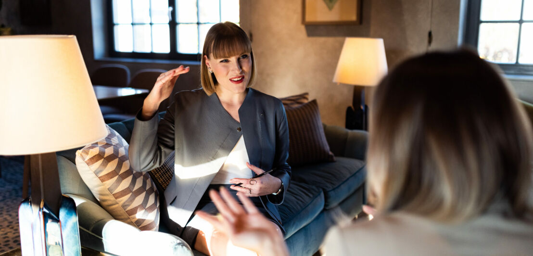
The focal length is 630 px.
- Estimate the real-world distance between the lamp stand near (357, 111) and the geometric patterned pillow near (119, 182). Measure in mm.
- It comes to 1913 millimetres.
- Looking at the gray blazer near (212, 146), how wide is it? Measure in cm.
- That'd be about 49.8 centimetres.
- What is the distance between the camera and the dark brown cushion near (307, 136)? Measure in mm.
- Its depth is about 3177 millimetres.
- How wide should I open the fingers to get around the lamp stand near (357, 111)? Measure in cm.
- Somewhere near 12.5 centimetres.
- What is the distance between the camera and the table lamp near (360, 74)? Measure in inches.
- 139.6 inches or so.
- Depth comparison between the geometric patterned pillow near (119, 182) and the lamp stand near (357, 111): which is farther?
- The lamp stand.
